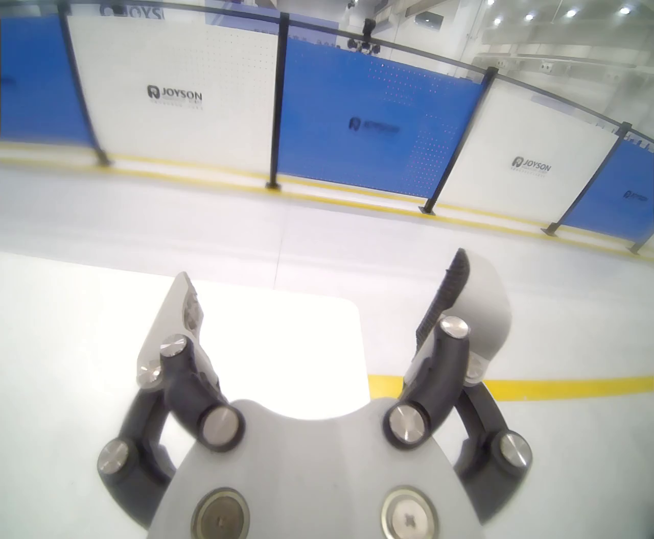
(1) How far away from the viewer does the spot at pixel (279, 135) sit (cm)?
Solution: 190.1 centimeters
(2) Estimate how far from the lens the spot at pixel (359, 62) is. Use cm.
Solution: 160.6 centimeters
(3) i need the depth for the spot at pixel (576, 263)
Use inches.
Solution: 79.8 inches
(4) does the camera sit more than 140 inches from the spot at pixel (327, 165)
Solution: no
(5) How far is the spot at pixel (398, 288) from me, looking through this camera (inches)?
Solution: 57.1 inches
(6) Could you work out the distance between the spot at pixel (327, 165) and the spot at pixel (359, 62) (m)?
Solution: 0.737 meters
